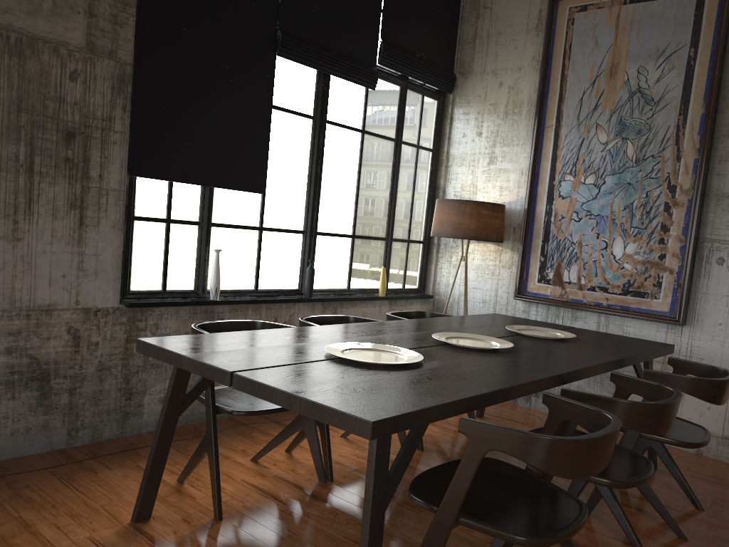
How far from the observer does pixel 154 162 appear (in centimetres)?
453

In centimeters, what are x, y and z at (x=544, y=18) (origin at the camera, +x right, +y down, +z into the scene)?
(183, -280, 642)

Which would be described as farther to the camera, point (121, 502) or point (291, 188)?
point (291, 188)

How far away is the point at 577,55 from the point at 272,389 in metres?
5.11

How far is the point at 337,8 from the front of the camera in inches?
222

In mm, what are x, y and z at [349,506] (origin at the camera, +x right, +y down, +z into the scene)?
(-89, 1286, 3828)

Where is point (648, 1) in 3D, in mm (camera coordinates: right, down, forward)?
(2562, -2643, 5699)

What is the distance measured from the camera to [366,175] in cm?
636

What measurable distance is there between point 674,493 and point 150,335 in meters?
3.98

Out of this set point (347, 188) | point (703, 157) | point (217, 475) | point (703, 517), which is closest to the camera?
point (217, 475)

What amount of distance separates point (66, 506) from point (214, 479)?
819 millimetres

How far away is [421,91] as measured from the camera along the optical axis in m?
6.82

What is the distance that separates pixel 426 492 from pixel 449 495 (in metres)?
0.21

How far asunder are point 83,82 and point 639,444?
4563 millimetres

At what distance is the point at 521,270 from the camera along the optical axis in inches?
256

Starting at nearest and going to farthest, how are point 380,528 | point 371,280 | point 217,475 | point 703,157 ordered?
point 380,528 < point 217,475 < point 703,157 < point 371,280

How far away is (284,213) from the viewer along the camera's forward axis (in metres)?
5.62

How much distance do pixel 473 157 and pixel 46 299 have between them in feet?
15.2

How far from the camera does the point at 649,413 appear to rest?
2.96m

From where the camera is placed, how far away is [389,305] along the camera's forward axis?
676 centimetres

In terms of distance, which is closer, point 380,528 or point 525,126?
point 380,528

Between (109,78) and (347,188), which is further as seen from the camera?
(347,188)

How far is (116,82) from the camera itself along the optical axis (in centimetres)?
422
